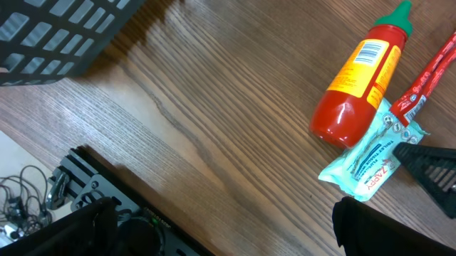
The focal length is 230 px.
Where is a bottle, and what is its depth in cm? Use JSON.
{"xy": [349, 104], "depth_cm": 24.8}
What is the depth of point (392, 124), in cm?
27.2
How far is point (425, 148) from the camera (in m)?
0.235
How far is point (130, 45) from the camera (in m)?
0.311
